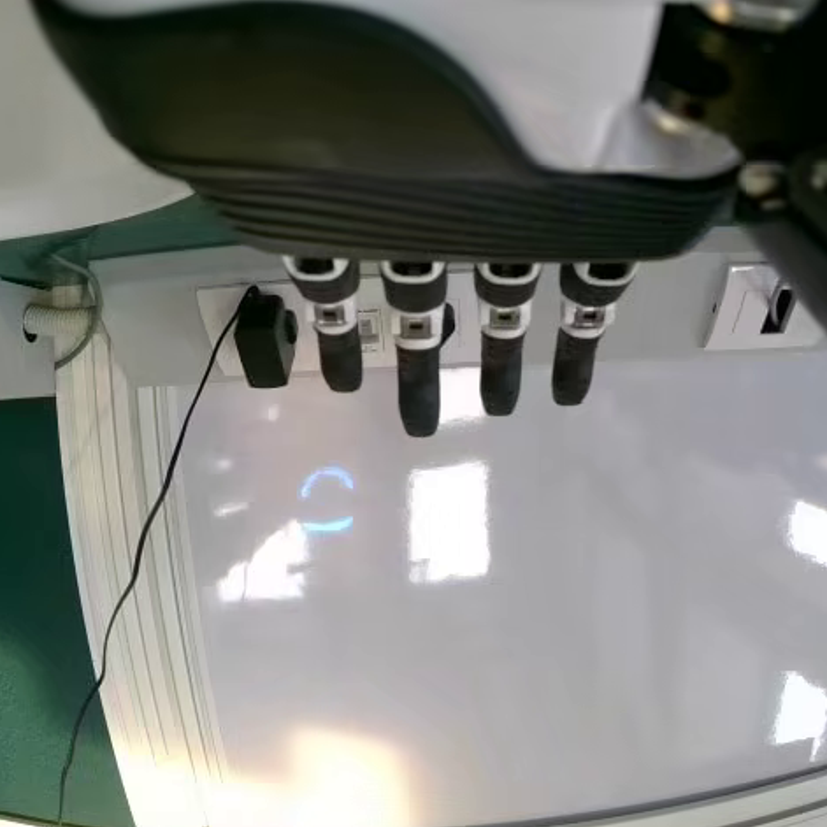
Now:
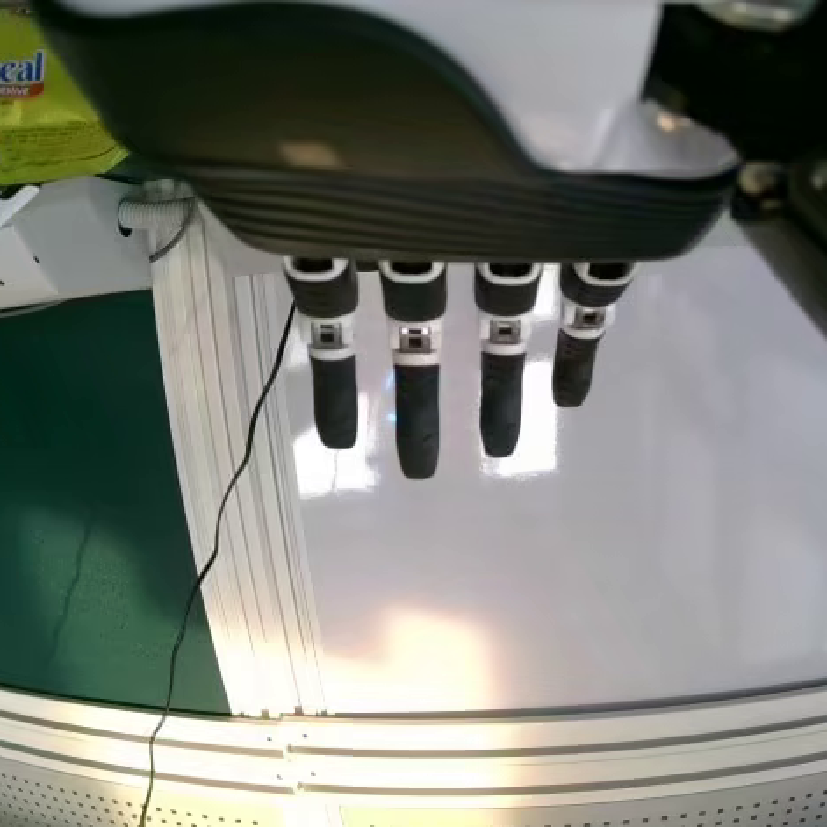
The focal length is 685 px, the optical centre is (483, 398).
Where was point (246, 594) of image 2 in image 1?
[147, 708]
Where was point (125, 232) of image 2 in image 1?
[30, 338]
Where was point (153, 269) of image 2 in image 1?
[58, 376]
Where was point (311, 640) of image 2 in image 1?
[215, 756]
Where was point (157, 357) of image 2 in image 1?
[59, 464]
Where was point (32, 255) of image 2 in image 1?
out of view
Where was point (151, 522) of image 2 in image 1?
[53, 633]
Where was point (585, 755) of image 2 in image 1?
out of view
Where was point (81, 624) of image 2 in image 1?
out of view
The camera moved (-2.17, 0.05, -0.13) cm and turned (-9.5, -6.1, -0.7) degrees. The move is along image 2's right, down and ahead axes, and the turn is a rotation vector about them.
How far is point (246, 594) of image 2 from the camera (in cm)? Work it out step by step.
Match in image 1: (147, 708)
Lens distortion: too large to triangulate
Depth ~ 58.3 cm
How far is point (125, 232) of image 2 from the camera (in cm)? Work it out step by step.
Match in image 1: (30, 338)
Lens distortion: too large to triangulate
Depth ~ 47.7 cm
